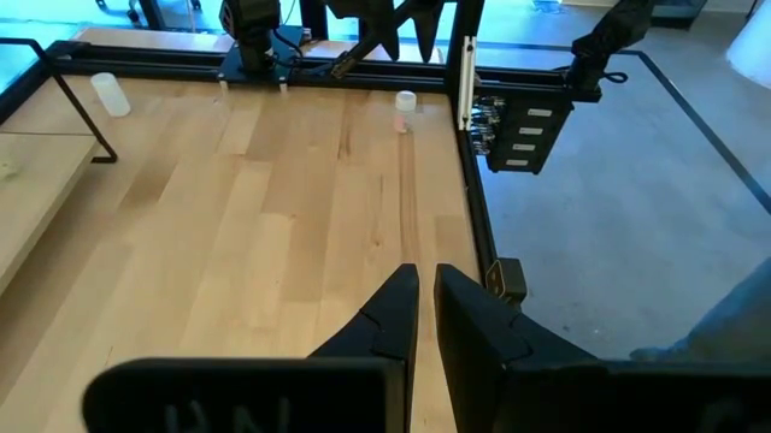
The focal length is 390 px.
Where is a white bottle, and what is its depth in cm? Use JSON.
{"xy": [405, 96], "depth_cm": 61.5}
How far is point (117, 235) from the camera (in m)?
0.489
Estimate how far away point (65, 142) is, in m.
0.521
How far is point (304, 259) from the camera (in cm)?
48.4
